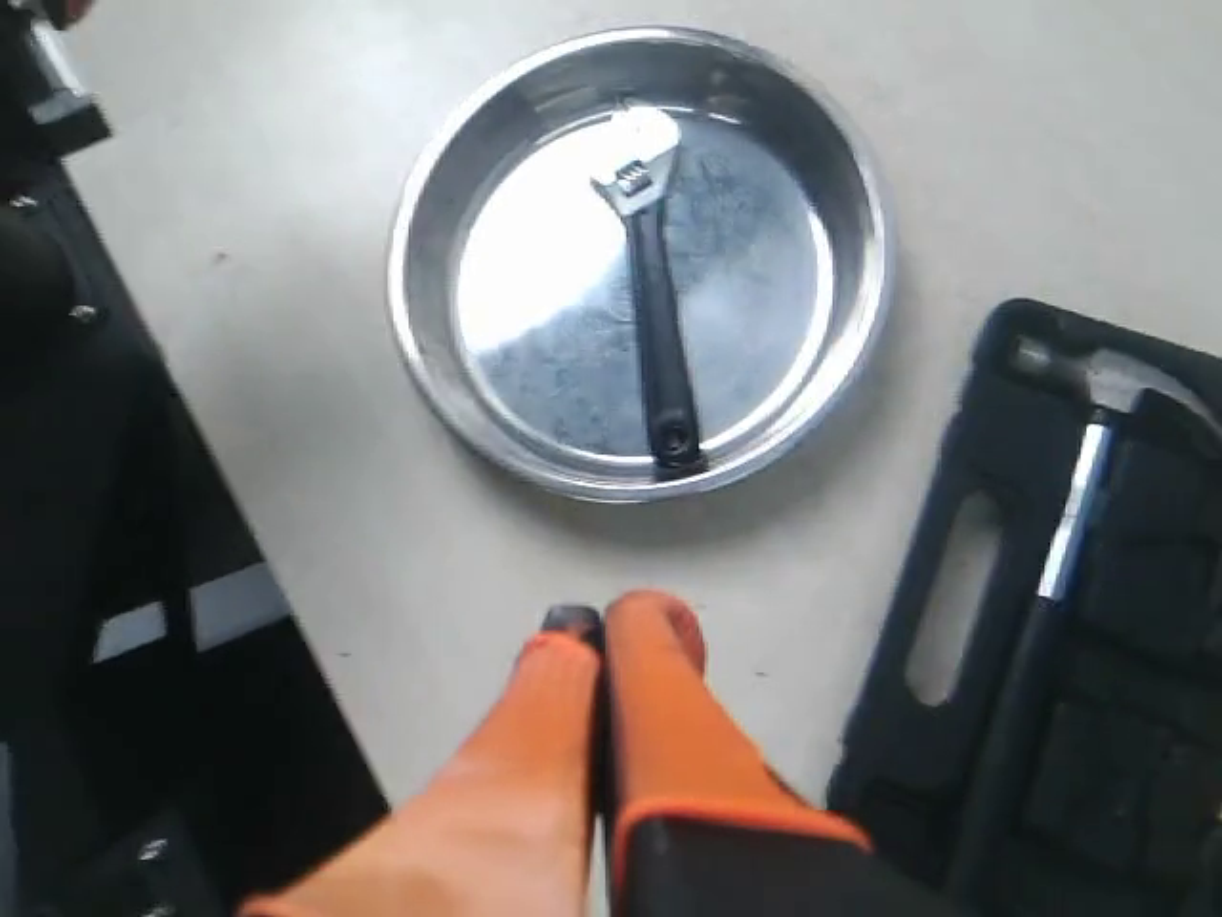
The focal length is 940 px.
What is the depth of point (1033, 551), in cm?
40.4
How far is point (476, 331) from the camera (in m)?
0.476
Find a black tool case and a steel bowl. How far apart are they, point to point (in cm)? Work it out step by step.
Black tool case: pixel (1114, 826), depth ≈ 38.1 cm
Steel bowl: pixel (510, 306), depth ≈ 47.7 cm
Gap in the image plane ≈ 33.5 cm
Depth gap = 47.7 − 38.1 = 9.6 cm
Distance = √(gap in the image plane² + depth gap²) = √(33.5² + 9.6²) = 34.8 cm
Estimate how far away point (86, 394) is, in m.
0.498
